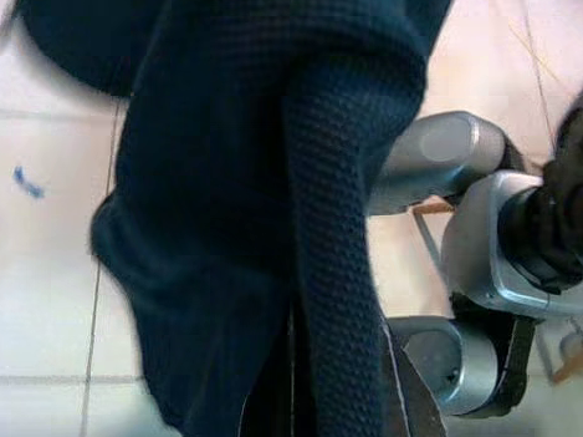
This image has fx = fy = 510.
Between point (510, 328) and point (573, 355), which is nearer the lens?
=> Point (510, 328)
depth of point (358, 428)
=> Around 65 mm
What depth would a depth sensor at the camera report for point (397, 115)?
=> Around 68 mm
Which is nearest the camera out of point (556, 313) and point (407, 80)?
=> Point (407, 80)
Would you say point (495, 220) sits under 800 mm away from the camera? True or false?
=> True
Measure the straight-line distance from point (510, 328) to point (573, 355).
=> Around 698 mm
